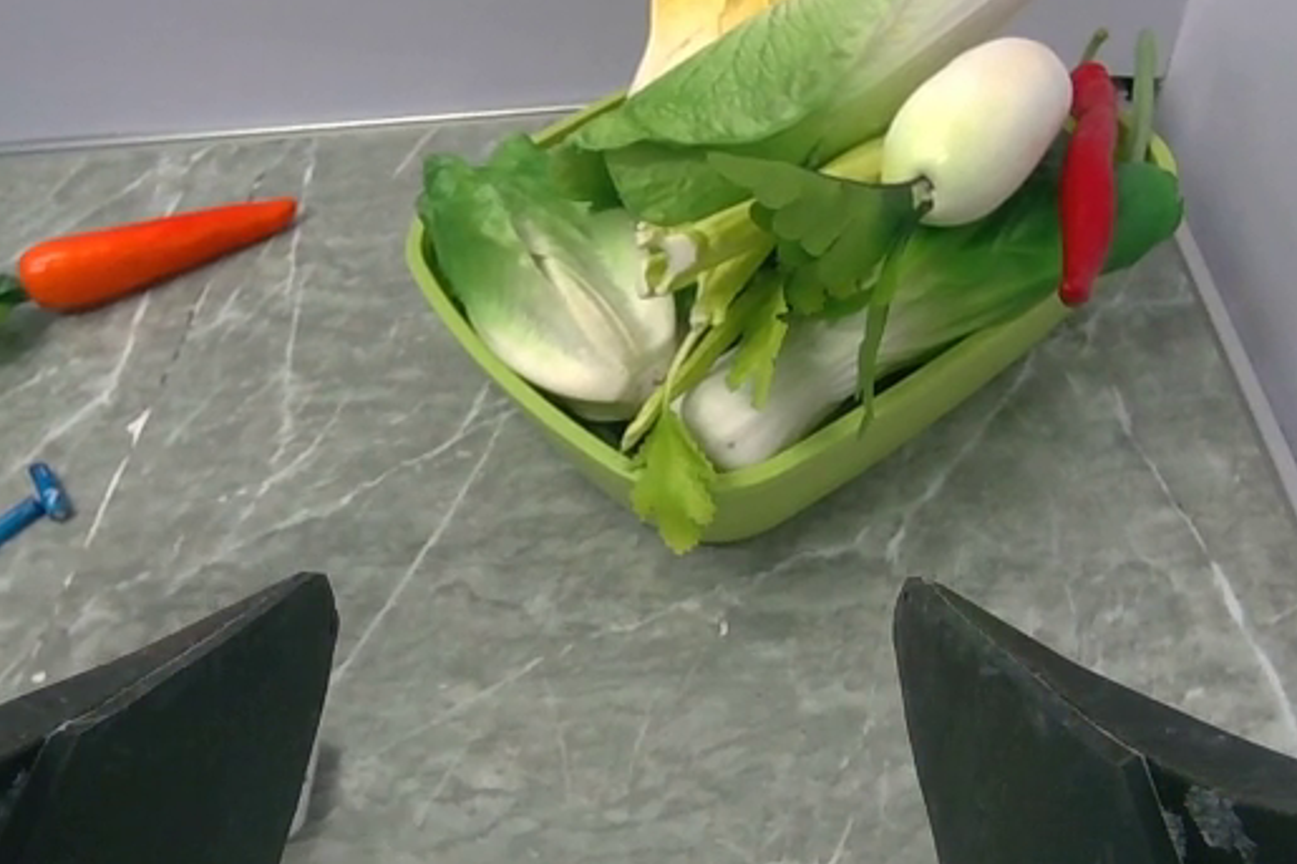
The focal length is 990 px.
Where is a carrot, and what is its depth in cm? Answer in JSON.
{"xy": [79, 270], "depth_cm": 62.4}
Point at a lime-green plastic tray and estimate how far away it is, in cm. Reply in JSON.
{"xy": [756, 497], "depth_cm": 41.0}
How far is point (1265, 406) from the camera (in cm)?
49.6
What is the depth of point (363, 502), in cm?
51.9
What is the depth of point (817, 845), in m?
0.387
